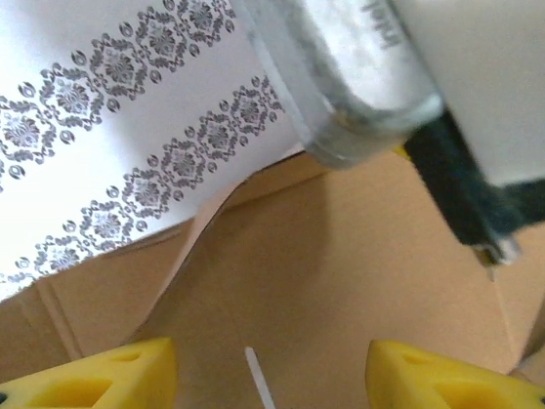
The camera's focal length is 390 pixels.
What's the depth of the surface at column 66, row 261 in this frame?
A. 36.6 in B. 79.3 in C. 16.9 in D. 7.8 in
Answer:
C
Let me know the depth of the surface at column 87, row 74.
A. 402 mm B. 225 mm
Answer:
A
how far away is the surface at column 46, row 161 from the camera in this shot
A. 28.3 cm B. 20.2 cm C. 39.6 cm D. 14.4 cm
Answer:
C
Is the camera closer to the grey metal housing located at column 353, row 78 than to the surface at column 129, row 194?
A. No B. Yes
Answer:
B
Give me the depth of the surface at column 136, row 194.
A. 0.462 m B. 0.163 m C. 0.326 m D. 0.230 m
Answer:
A
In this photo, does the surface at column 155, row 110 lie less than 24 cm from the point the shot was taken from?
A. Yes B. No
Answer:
B
